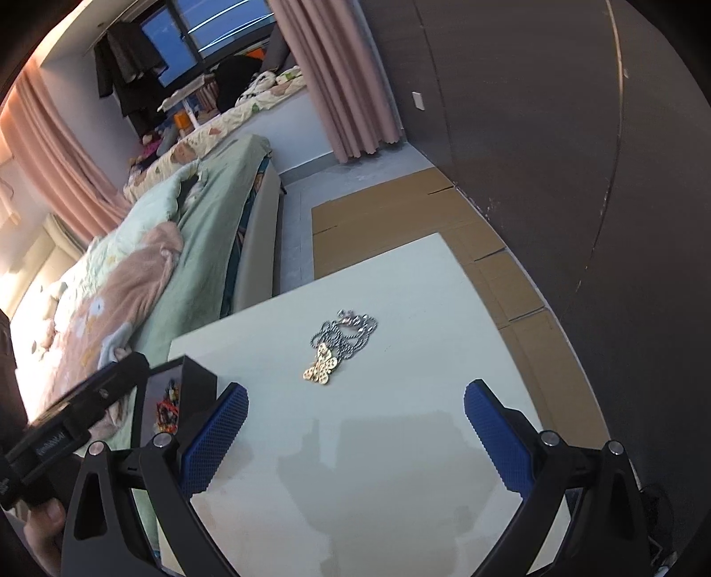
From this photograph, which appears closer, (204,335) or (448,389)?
(448,389)

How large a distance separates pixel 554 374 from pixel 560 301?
198mm

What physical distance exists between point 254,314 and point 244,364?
0.07 metres

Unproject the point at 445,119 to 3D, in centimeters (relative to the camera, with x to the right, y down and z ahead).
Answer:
(35.3, -72.2, 84.8)

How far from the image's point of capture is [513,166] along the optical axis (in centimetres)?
58.9

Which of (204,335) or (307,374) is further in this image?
(204,335)

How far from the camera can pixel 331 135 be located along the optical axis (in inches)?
52.95

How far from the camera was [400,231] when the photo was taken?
3.397ft

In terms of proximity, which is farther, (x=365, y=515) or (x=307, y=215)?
(x=307, y=215)

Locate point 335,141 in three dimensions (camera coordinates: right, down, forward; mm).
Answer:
(-116, -936, 1375)

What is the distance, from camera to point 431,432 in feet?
0.66

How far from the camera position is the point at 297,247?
1.20 metres

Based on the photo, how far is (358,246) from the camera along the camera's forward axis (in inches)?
41.99

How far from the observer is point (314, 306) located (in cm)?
32.5

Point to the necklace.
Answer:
(337, 345)

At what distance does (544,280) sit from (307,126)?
1.52 metres

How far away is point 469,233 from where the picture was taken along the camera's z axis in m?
0.92

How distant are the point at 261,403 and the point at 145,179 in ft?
6.63
